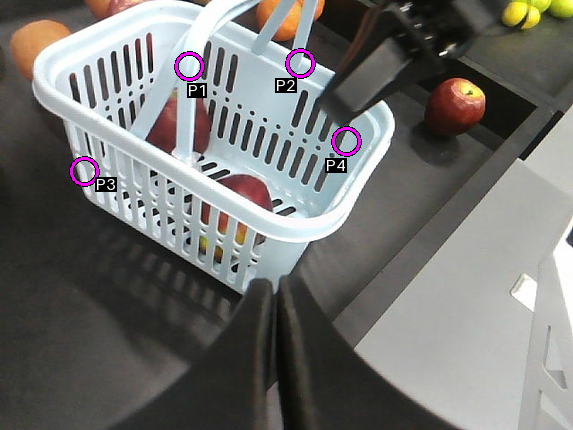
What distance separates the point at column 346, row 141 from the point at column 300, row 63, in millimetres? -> roughly 84 mm
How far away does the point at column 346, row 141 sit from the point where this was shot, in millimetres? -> 428 mm from the camera.
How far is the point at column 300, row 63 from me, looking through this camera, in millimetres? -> It's roughly 409 mm from the lens.
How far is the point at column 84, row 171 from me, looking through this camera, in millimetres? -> That's 389 mm.
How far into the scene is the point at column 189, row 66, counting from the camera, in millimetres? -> Close to 263 mm.
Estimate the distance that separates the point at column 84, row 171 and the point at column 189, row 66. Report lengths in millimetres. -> Roughly 179 mm in a straight line.
